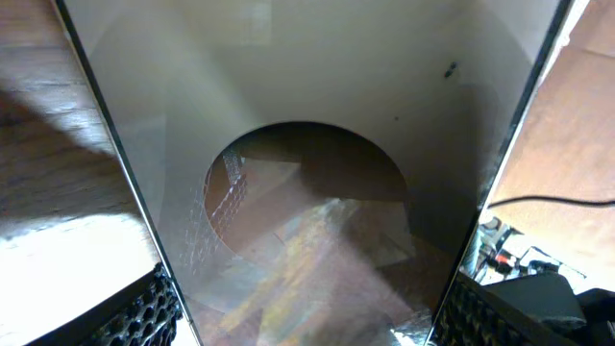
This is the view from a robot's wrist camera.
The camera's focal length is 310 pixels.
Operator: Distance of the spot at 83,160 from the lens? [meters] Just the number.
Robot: 0.082
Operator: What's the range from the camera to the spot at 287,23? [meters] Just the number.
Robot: 0.064
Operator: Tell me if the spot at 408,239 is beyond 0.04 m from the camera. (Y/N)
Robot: Y
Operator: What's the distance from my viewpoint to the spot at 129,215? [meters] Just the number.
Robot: 0.100
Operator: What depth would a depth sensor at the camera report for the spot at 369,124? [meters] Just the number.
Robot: 0.070
